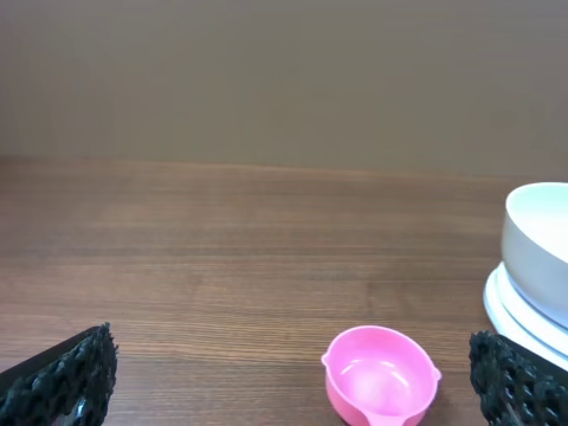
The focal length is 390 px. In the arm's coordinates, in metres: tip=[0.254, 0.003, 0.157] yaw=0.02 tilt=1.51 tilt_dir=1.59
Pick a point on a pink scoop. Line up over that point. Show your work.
Pink scoop: pixel (379, 373)
Spot straight below the gripper: below the image
Offset right in the image ≈ 0.064 m
Offset up in the image ≈ 0.121 m
Image right, in the arm's axes = (cos(yaw), sin(yaw)) = (cos(0.02), sin(0.02)) = (1.000, 0.020)
Image up, in the arm's axes = (-sin(yaw), cos(yaw)) = (-0.020, 1.000)
Move = offset right × image right + offset up × image up = 0.064 × (1.000, 0.020) + 0.121 × (-0.020, 1.000) = (0.062, 0.122) m
Target = tip + move = (0.254, 0.003) + (0.062, 0.122) = (0.316, 0.125) m
Distance to move = √(0.062² + 0.122²) = 0.137 m
Lined up before the move (within 0.02 m)? 0.137 ≥ 0.02, so no
